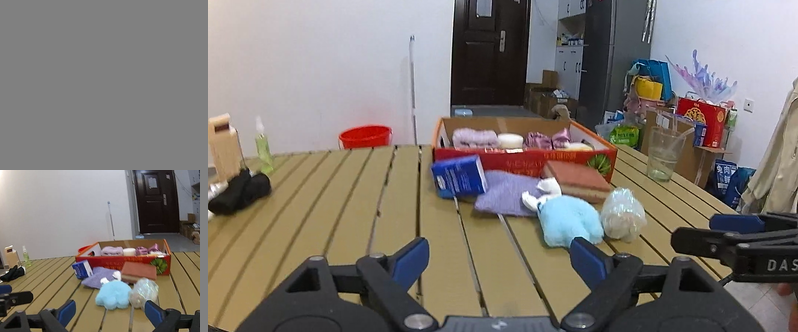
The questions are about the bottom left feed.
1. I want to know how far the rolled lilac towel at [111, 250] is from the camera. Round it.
Depth: 62 cm.
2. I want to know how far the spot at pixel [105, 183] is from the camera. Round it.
Depth: 159 cm.
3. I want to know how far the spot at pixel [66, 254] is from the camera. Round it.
Depth: 207 cm.
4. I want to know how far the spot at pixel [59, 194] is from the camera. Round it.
Depth: 181 cm.
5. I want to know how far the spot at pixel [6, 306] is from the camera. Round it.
Depth: 13 cm.
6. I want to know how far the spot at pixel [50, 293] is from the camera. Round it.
Depth: 40 cm.
